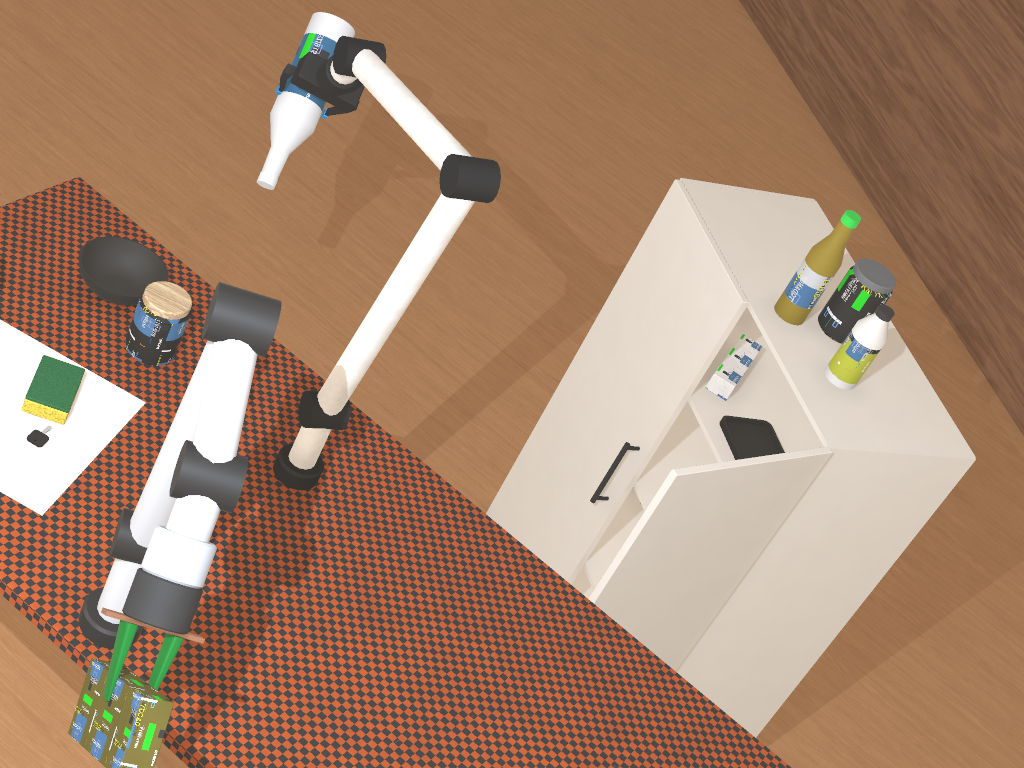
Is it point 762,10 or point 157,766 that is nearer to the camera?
point 157,766

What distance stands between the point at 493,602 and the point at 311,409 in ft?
1.364

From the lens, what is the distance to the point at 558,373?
4454 millimetres

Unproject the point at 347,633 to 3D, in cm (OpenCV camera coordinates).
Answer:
(-24.0, 36.5, 261.0)

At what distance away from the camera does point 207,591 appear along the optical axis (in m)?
2.562

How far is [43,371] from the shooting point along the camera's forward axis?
106.43 inches

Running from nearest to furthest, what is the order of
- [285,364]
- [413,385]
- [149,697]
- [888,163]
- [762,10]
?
[149,697] < [285,364] < [413,385] < [888,163] < [762,10]

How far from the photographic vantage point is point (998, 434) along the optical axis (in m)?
5.066

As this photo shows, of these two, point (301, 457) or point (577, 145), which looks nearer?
point (301, 457)

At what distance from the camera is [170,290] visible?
2.827m

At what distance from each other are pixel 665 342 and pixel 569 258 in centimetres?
150.5

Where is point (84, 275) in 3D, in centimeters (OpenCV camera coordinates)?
(-69.0, -17.5, 288.3)

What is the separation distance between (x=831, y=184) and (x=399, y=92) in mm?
3486

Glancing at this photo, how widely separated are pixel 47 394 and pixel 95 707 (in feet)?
2.562

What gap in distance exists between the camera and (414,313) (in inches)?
173.20

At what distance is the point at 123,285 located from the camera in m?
2.967

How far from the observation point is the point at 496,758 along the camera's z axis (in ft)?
8.362
